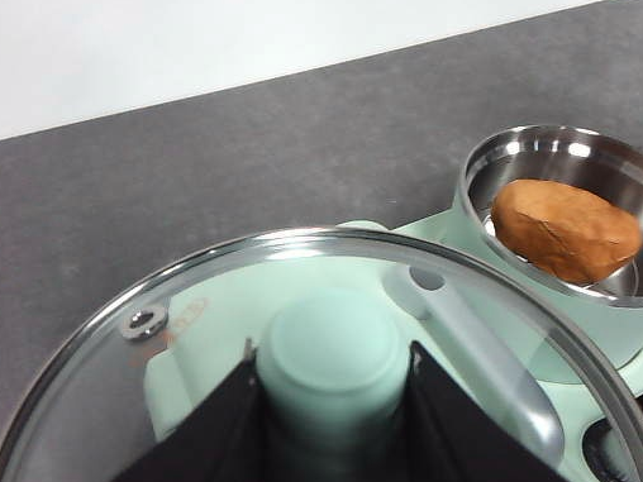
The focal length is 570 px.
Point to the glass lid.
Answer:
[174,404]

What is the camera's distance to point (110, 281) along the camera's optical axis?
0.480 m

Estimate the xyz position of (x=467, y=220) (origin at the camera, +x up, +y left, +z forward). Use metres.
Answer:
(0.013, -0.091, 0.356)

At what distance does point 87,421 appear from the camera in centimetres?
15.3

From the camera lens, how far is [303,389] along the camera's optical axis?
101 millimetres

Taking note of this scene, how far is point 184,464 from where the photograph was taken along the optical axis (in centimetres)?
7.9

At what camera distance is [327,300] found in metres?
0.117

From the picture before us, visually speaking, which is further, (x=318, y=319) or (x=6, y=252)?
(x=6, y=252)

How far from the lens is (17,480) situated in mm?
140

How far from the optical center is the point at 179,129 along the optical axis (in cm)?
61.8

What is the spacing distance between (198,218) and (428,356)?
442 mm

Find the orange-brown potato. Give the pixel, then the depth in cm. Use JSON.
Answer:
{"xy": [566, 230], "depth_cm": 35.3}

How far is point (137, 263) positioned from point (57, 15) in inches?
9.90

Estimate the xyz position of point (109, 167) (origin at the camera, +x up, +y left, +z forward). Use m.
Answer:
(0.073, 0.210, 0.574)

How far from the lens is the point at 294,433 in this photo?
104mm

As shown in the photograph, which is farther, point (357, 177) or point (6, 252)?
point (357, 177)

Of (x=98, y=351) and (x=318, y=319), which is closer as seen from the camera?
(x=318, y=319)

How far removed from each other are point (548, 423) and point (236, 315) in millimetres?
190

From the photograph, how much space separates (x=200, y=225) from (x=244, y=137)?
0.136m
